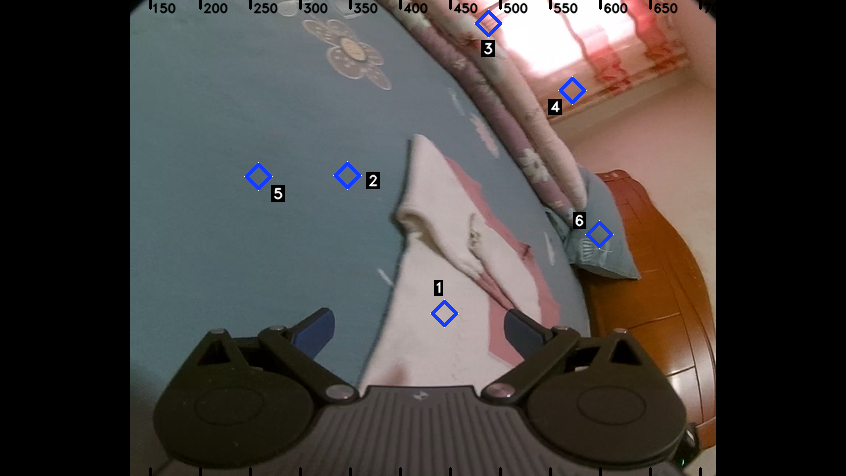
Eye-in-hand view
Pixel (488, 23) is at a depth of 1517 millimetres.
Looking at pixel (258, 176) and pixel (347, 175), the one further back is pixel (347, 175).
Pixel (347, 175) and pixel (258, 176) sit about 80 millimetres from each other.
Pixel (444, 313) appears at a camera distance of 243 millimetres.
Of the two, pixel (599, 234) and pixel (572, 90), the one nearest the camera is pixel (599, 234).
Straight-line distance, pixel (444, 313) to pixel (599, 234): 1057 millimetres.
